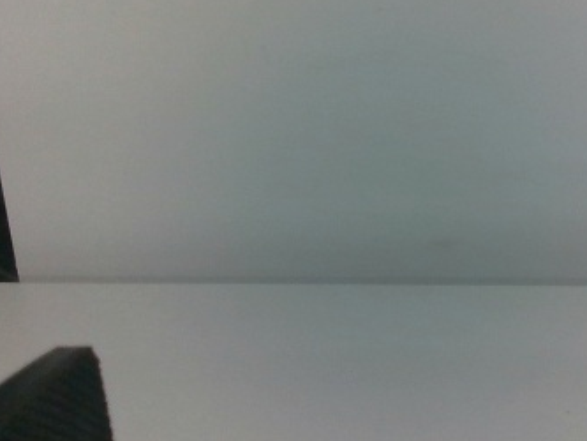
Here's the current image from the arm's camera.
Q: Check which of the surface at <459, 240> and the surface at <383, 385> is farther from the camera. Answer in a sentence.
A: Between the surface at <383, 385> and the surface at <459, 240>, the one that lies farther from the camera is the surface at <459, 240>.
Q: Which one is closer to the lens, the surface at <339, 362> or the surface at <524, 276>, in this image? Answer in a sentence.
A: When the surface at <339, 362> and the surface at <524, 276> are compared by distance to the camera, the closer is the surface at <339, 362>.
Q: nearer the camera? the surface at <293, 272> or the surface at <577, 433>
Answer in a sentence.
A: Looking at the surface at <293, 272> and the surface at <577, 433>, what sits nearer the lens is the surface at <577, 433>.
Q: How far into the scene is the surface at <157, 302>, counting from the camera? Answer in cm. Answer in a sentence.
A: The camera depth at the surface at <157, 302> is 59.9 centimeters.
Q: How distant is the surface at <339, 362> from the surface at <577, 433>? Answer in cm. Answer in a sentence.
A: distance from the surface at <577, 433> to the surface at <339, 362> is roughly 15.3 centimeters
